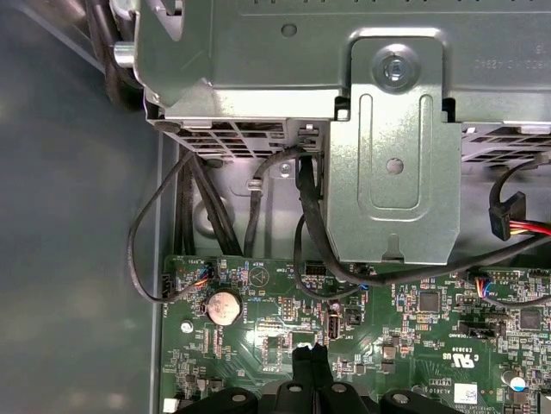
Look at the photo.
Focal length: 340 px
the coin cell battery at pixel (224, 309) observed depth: 20.5 centimeters
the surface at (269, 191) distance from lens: 22.5 centimeters
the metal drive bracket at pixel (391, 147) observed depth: 12.5 centimeters
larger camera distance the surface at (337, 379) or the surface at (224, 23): the surface at (337, 379)
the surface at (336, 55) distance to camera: 12.7 centimeters
